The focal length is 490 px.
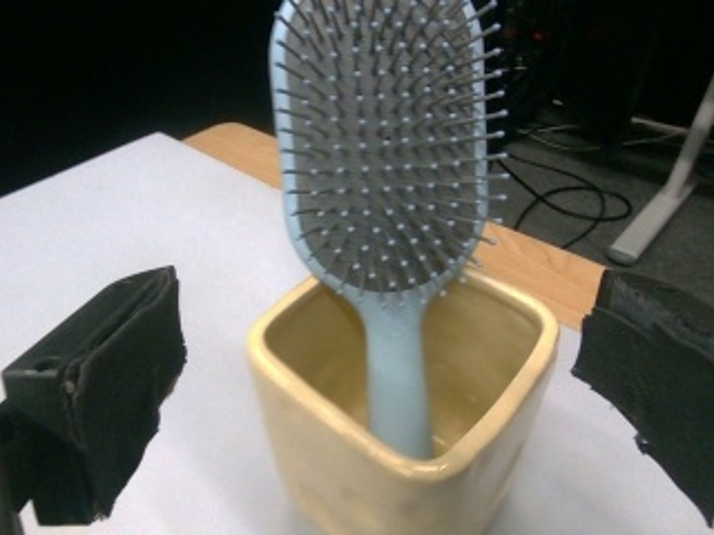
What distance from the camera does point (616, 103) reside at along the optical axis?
1664 millimetres

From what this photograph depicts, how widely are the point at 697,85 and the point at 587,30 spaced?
385 millimetres

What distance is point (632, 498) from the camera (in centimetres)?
22.2

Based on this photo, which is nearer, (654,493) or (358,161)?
(358,161)

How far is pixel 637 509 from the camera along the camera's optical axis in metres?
0.218

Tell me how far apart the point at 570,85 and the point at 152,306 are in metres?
2.007

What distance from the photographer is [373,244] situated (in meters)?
0.164

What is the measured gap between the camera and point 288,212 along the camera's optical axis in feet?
0.529

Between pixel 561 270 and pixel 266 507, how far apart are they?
0.267 m

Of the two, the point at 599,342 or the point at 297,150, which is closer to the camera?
the point at 599,342

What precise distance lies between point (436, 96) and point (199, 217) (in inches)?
11.84

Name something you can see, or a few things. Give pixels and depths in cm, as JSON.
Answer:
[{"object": "hairbrush", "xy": [387, 157], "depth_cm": 15.6}]

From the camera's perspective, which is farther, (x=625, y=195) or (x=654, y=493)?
(x=625, y=195)

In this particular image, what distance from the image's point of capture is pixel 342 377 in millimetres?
223

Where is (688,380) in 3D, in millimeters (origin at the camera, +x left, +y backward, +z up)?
(-47, -71, -16)

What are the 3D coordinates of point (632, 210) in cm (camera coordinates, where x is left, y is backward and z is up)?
(-83.7, -151.1, 17.3)

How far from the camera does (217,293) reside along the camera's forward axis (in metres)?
0.334

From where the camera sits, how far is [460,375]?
214 mm
